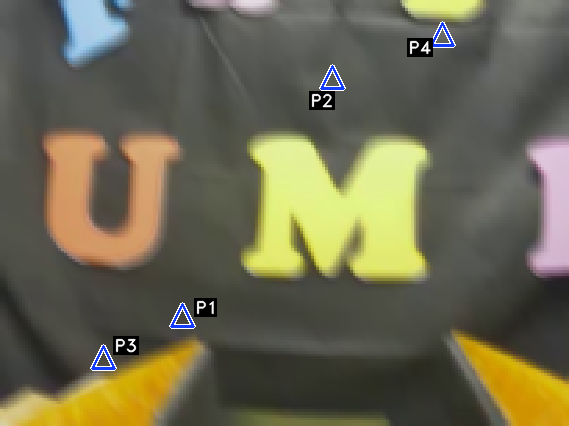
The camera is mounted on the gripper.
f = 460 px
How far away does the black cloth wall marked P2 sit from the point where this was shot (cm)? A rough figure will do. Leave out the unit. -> 84
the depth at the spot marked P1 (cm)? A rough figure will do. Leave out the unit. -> 86
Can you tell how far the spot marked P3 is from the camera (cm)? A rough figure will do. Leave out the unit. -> 85
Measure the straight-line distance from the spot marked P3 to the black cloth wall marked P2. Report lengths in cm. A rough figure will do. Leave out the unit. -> 81
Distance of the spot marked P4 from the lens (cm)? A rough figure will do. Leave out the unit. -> 81
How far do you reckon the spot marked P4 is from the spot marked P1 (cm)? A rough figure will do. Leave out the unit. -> 82
